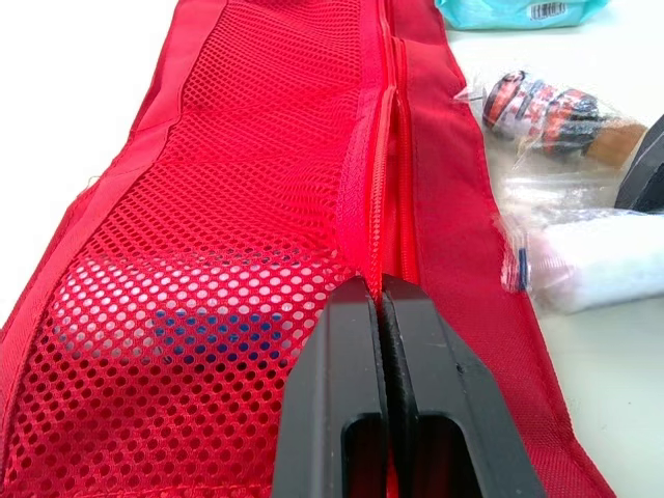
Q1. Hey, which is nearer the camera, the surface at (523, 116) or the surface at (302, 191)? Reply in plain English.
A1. Measured from the camera, the closer of the surface at (523, 116) and the surface at (302, 191) is the surface at (302, 191).

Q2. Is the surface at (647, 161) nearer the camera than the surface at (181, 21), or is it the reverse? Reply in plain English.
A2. Of the two, the surface at (647, 161) and the surface at (181, 21), the one nearest the camera is the surface at (647, 161).

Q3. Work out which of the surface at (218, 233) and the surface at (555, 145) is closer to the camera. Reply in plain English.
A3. In the comparison between the surface at (218, 233) and the surface at (555, 145), the closer to the camera is the surface at (218, 233).

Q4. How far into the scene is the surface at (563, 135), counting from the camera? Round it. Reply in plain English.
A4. Seen from the camera, the surface at (563, 135) lies at a depth of 0.17 m.

